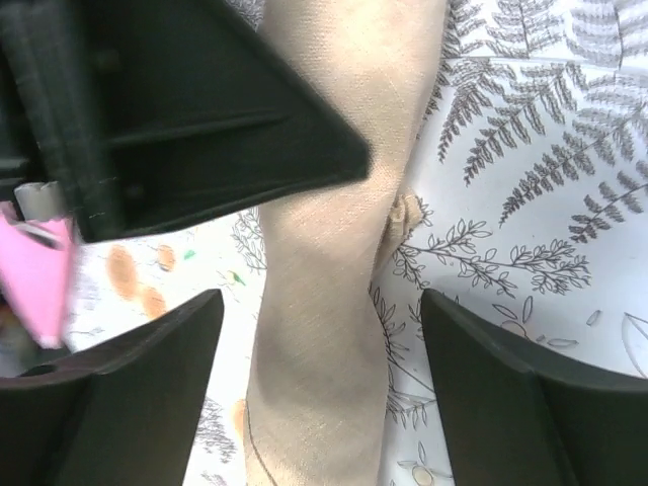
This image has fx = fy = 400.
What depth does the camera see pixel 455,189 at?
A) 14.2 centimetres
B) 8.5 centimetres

A

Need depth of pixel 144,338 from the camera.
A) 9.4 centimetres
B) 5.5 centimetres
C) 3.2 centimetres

A

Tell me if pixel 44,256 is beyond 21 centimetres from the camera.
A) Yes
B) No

A

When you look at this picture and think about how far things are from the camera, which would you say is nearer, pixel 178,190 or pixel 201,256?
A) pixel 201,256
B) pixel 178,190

B

